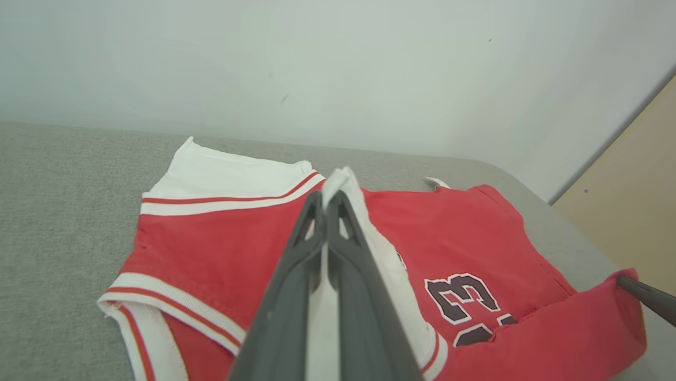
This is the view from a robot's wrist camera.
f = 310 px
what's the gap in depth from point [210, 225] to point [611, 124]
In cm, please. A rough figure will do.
80
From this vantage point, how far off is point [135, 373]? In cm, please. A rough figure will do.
15
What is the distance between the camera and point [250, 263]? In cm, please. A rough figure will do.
22
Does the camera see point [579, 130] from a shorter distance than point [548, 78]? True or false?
false
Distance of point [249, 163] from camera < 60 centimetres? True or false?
true
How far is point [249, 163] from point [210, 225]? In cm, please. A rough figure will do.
10
